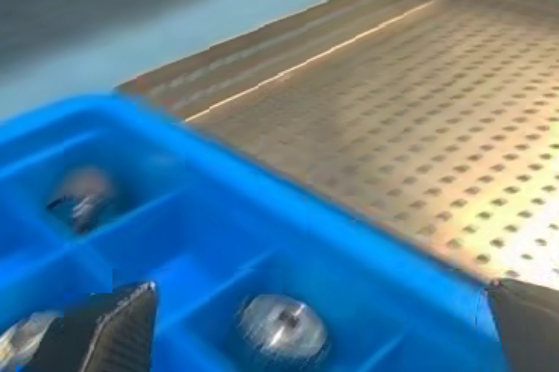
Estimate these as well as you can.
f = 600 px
A gripper closing on the roller needs an opening of about 3.1cm.
